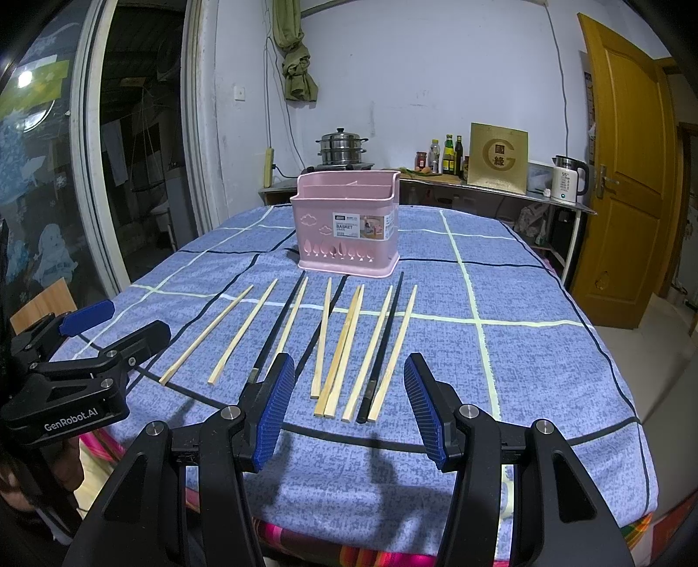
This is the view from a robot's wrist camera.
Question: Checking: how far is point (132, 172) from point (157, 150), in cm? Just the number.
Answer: 44.0

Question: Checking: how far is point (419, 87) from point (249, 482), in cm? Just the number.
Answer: 186.2

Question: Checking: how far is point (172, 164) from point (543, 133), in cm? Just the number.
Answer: 328.5

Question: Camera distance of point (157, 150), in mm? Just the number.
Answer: 2122

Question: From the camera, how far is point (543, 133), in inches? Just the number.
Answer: 43.2

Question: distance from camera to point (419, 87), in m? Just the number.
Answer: 1.259

